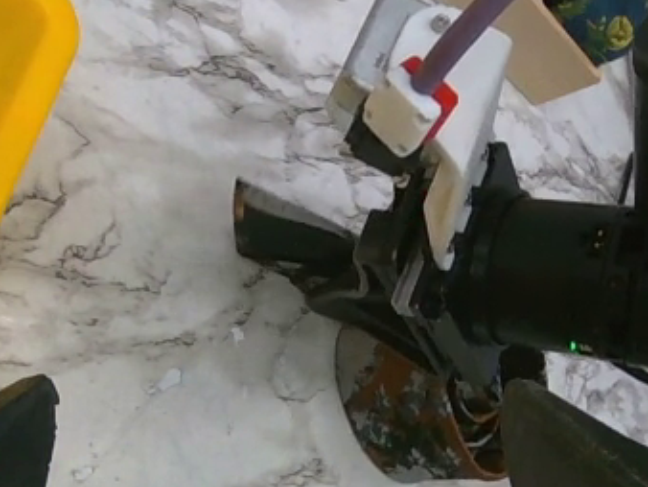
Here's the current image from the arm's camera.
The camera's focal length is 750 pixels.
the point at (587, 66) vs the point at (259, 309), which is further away the point at (587, 66)
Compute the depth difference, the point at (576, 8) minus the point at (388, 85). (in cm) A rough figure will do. 28 cm
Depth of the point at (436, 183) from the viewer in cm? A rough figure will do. 24 cm
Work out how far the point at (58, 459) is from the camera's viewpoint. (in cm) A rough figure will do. 28 cm
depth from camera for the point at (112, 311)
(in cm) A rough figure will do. 31 cm
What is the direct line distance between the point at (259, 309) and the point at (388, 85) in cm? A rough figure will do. 17 cm
